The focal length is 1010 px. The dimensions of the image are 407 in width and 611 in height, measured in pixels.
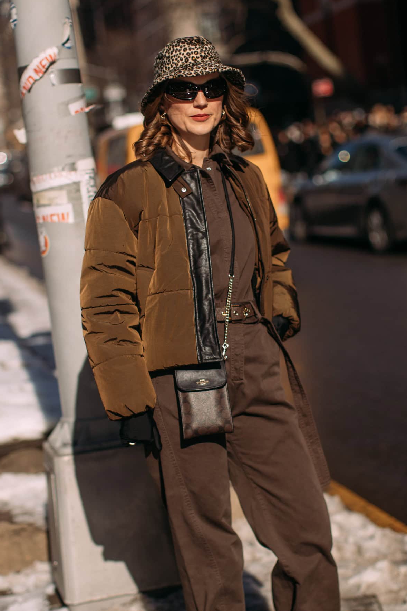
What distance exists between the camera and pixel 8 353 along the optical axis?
7913mm

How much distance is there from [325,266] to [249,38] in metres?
50.9

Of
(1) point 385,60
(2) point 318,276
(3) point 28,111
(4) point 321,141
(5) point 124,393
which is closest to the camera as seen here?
(5) point 124,393

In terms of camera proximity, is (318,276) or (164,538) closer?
(164,538)

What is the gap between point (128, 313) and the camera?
9.14 ft

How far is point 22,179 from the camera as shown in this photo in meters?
42.7

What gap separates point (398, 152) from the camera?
44.8 feet

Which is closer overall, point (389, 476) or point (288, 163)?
point (389, 476)

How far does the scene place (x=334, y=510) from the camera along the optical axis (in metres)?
4.56

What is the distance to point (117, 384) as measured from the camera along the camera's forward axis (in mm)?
2721

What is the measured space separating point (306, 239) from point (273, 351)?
1400 cm

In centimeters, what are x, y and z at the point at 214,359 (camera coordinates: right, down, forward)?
(3, 15, 279)

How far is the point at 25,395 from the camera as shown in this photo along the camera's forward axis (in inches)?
244

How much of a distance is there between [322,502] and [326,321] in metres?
6.85

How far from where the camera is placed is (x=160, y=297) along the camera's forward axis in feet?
9.22

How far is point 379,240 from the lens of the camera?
1386cm

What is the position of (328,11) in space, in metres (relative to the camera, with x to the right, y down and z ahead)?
(5.35, -12.58, 43.34)

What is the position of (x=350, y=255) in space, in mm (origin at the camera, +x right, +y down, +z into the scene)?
(2097, -715, 14368)

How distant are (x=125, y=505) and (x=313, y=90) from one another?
3897 centimetres

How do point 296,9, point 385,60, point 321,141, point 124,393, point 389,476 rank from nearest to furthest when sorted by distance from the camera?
point 124,393 → point 389,476 → point 321,141 → point 385,60 → point 296,9

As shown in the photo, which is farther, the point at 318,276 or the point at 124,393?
the point at 318,276

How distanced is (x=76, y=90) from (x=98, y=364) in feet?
4.85

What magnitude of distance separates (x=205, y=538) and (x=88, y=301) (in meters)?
0.76
